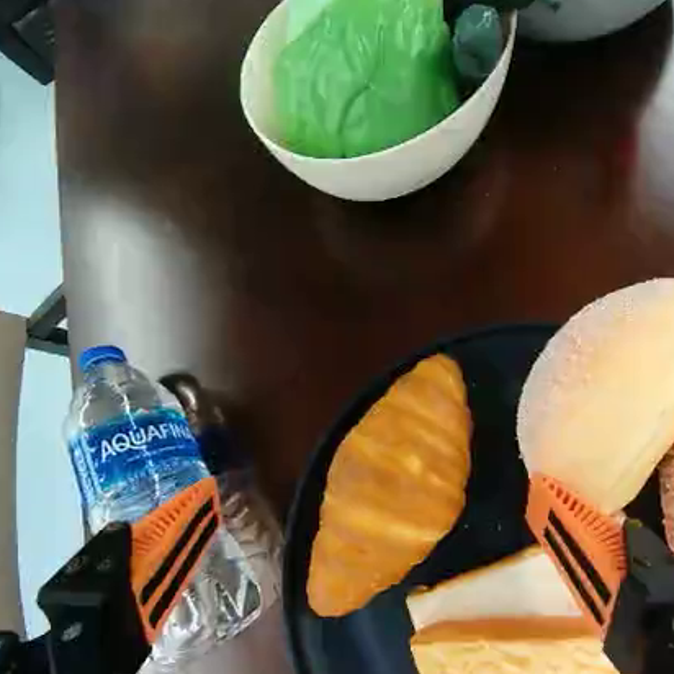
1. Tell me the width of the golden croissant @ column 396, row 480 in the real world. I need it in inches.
Looks like 2.6 inches.
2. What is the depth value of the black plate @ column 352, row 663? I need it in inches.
Estimated at 7.8 inches.
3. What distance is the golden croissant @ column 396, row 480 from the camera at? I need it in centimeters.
It's about 17.8 centimeters away.
